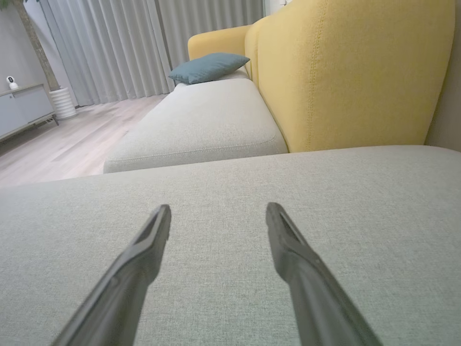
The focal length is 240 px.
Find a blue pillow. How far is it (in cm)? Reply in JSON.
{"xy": [215, 65], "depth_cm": 162.1}
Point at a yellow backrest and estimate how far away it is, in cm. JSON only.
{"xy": [347, 67], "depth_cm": 47.8}
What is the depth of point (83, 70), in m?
3.577
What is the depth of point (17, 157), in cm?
201.2
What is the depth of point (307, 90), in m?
0.534
